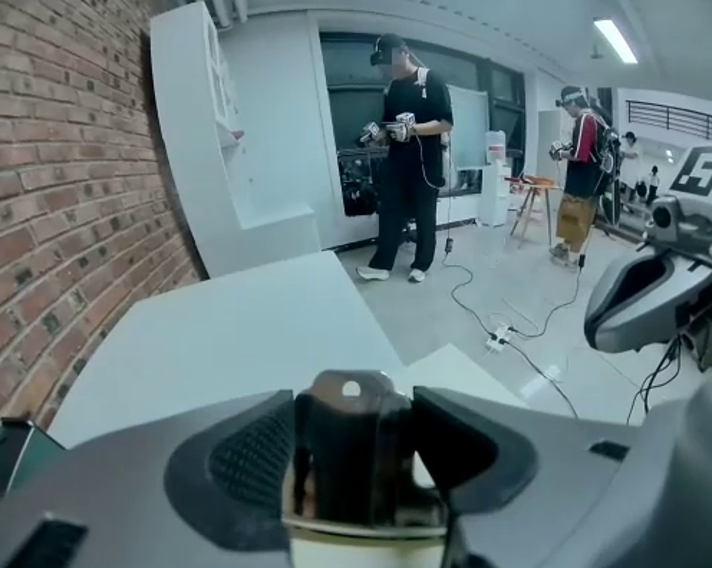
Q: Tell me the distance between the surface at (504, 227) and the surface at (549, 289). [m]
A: About 1.60 meters.
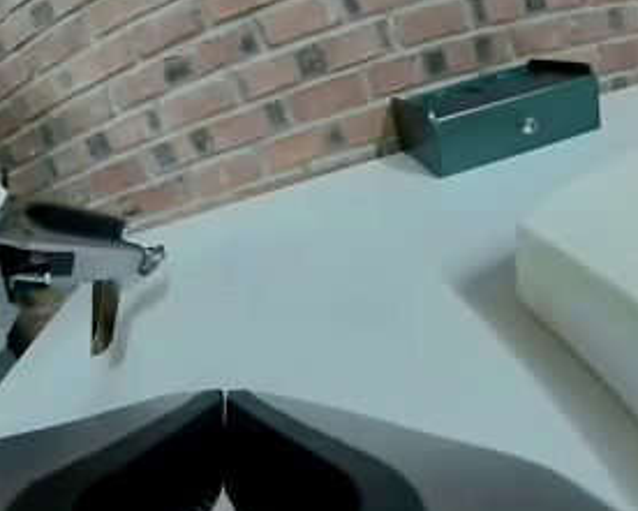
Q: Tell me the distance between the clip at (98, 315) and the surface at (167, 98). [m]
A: About 0.36 meters.
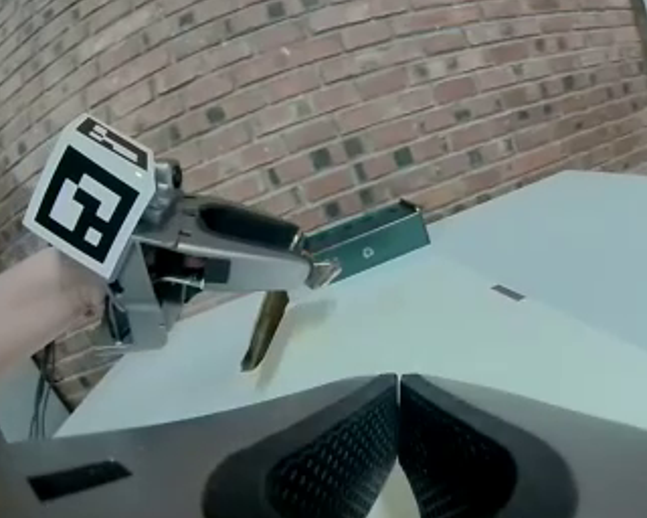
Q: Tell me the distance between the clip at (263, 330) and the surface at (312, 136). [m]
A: About 0.51 meters.
